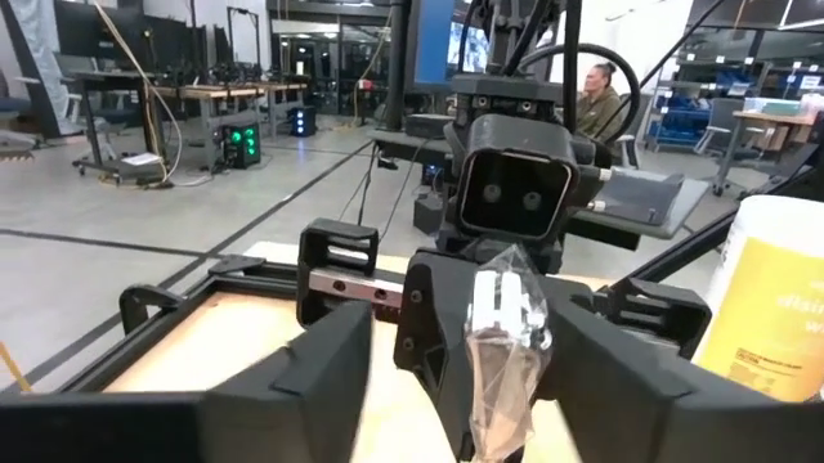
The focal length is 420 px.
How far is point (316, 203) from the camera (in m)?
3.604
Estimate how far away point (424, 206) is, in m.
3.153
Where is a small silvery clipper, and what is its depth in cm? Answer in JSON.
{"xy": [507, 335], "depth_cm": 8.2}
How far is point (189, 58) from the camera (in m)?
4.338
